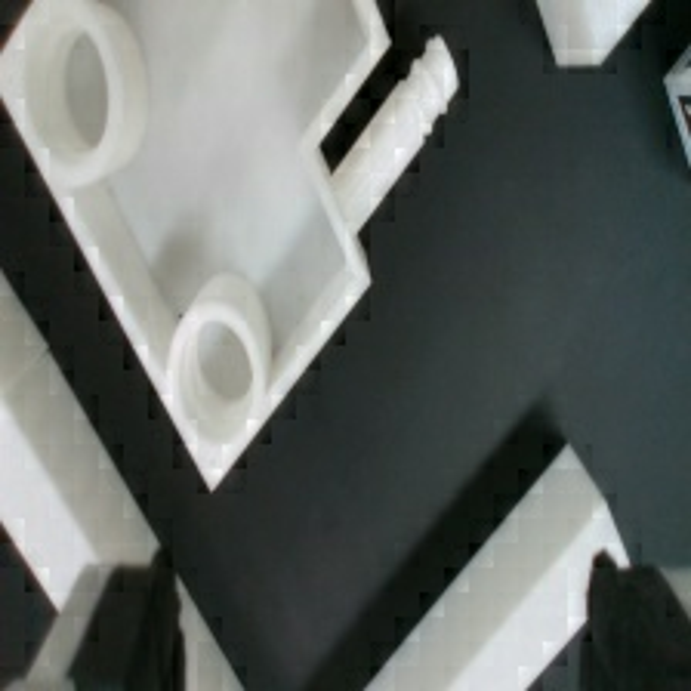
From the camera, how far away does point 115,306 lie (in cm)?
16.3

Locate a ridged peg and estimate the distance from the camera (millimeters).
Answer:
(402, 109), 166 millimeters

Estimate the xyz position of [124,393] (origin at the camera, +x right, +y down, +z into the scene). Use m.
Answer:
(-0.090, 0.012, 0.195)

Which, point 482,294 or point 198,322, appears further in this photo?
point 482,294

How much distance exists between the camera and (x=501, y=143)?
18.6cm

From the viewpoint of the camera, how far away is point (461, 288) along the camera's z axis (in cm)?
19.5

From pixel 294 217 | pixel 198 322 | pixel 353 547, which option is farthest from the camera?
pixel 353 547

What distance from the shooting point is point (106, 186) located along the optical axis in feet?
0.592

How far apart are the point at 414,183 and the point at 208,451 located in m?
0.095

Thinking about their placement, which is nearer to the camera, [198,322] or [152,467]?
[198,322]

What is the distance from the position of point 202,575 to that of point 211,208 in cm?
8.9

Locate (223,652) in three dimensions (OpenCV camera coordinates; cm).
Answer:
(-5.6, 7.8, 21.6)

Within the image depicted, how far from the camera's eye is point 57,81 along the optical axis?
0.167 m

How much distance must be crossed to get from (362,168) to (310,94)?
1.07 inches

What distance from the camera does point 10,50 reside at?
148mm

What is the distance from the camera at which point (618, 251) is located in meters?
0.195

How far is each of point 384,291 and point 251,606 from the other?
0.097m

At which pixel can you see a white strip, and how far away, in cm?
(510, 572), 19.4 cm

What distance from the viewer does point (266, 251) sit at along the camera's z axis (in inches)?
7.38
